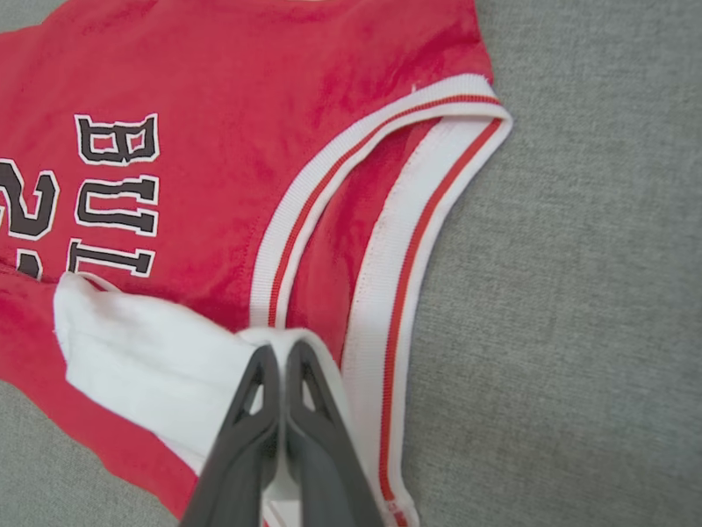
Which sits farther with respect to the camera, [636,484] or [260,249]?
[260,249]

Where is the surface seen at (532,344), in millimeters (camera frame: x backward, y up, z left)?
(-142, -25, -55)

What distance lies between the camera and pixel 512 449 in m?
0.136

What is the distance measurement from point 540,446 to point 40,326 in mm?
219

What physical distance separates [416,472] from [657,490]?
0.064m

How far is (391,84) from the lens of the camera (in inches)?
6.49

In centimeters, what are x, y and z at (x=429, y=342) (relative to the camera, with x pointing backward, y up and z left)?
(-14.8, -2.6, -2.5)

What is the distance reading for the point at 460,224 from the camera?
6.14 inches

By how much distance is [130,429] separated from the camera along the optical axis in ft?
0.549

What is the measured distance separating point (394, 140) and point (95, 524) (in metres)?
0.208

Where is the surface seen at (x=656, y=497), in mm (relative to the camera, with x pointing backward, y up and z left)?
(-127, -64, -82)

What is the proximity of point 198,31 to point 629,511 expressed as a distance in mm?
243

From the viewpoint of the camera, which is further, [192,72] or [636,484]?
[192,72]

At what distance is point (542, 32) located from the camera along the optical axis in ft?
0.562

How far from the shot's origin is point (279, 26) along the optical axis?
0.186 m

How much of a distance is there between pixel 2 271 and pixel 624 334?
27.5cm

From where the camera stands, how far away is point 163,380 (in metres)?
0.137

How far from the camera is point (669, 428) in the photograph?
0.130 m

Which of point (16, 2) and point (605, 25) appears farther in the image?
point (16, 2)

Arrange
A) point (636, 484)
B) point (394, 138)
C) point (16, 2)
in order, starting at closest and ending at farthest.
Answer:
point (636, 484) < point (394, 138) < point (16, 2)

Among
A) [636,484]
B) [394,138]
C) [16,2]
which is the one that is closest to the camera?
[636,484]

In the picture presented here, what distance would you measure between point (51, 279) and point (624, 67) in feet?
0.843

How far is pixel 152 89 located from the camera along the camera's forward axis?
0.203 m
